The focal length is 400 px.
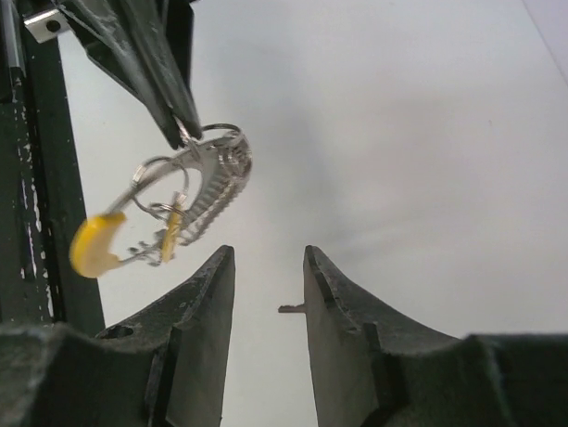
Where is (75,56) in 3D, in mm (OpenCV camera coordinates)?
(-229, -173, 427)

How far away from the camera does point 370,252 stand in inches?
17.48

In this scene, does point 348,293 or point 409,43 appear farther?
point 409,43

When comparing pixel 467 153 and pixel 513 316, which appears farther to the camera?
pixel 467 153

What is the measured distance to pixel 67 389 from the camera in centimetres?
3.2

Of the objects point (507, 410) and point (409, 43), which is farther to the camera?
point (409, 43)

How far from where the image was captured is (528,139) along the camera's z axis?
1.841 feet

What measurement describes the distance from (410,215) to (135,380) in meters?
0.457

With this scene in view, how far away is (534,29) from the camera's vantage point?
2.096 ft

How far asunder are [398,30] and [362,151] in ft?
0.699

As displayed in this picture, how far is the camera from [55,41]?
0.434m

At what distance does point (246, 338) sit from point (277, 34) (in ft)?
1.215

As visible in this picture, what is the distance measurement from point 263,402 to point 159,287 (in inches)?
5.68

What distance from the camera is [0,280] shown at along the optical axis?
34.1 centimetres

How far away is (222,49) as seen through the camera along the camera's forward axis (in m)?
0.479

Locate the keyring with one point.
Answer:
(221,184)

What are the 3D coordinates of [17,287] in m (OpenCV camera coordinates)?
(-0.236, 0.065, 0.343)

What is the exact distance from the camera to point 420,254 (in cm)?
46.0
